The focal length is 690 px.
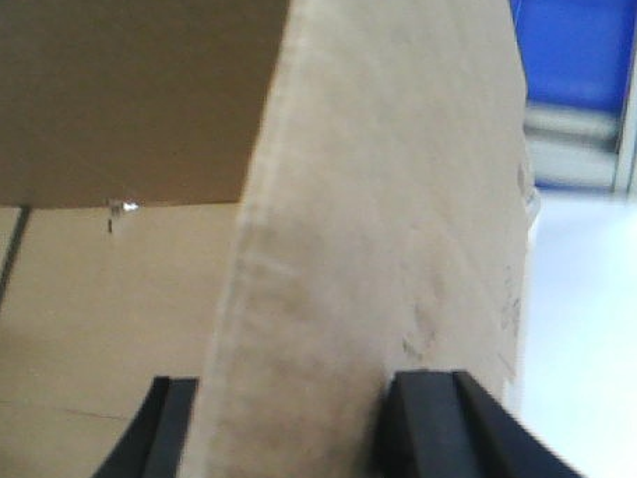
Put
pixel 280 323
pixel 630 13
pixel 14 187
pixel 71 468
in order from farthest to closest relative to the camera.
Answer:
pixel 630 13 → pixel 14 187 → pixel 71 468 → pixel 280 323

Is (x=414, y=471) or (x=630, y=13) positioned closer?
(x=414, y=471)

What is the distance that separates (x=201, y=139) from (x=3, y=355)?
0.601 feet

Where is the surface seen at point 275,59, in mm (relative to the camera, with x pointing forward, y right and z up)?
(232, -14, 61)

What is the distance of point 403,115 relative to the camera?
0.369ft

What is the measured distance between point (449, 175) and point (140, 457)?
0.088 m

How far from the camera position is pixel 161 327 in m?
0.360

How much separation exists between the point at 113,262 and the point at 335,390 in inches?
12.60

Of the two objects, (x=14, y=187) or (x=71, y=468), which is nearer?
(x=71, y=468)

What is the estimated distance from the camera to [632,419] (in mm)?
550

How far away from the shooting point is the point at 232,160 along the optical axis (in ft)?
1.070

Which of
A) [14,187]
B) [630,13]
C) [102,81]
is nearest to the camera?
[102,81]

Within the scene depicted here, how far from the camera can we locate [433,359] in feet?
0.472

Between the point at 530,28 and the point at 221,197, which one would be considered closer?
the point at 221,197

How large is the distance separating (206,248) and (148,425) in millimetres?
279

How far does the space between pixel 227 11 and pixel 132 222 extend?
0.213 metres

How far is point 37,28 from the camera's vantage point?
232 millimetres

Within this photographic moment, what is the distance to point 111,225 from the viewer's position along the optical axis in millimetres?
395

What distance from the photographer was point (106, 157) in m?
0.336

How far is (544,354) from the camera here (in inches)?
24.04

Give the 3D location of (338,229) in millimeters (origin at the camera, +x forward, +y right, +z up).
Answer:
(90, 3, 1)

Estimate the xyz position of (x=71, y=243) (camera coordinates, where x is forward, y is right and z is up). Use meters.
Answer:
(0.400, -0.144, -0.003)

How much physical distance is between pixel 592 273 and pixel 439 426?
2.119 ft
